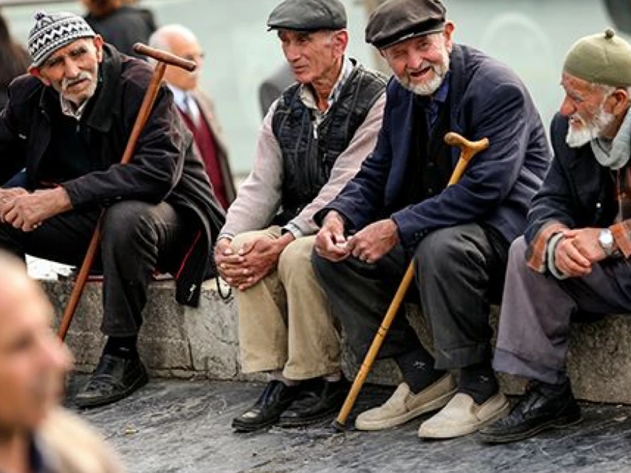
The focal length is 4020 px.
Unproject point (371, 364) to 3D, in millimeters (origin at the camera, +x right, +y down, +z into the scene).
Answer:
(183, 421, 13234)

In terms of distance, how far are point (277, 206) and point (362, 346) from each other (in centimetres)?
118

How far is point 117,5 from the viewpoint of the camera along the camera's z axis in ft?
67.4

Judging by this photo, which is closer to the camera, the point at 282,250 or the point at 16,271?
the point at 16,271

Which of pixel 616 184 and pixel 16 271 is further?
pixel 616 184

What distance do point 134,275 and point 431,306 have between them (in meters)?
2.07

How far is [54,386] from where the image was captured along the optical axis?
6299mm

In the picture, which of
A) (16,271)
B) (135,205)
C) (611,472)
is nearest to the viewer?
(16,271)

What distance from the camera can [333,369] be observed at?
13.6 meters

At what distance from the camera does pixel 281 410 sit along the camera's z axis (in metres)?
13.6

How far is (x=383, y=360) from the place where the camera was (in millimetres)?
14016

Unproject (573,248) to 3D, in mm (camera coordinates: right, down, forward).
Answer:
(763, 35, 11927)

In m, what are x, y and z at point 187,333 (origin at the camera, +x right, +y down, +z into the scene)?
(-0.47, 0.36, 14.99)

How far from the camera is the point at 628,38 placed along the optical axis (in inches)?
845

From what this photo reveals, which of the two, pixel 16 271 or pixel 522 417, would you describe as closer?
pixel 16 271

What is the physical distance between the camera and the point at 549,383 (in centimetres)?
1243

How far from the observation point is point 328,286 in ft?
43.4

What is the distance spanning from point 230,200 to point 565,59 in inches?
208

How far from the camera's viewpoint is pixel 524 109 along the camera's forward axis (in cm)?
1293

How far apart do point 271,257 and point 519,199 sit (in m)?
1.04

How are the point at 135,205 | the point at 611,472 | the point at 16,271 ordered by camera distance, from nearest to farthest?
1. the point at 16,271
2. the point at 611,472
3. the point at 135,205

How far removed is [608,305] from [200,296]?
2912 mm

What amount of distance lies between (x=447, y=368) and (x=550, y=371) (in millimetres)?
472
